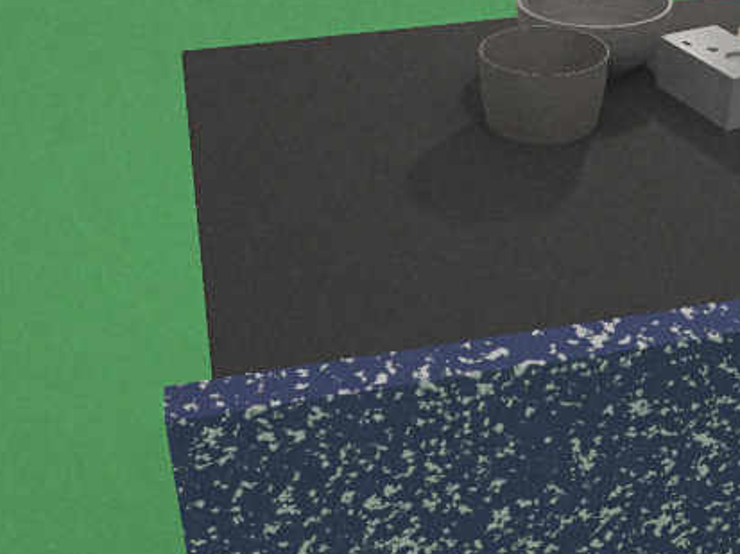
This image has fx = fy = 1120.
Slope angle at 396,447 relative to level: 90°
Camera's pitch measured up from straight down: 56°
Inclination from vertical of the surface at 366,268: 90°
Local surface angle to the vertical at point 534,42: 3°
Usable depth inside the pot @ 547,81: 71 mm
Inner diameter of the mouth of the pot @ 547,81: 120 mm
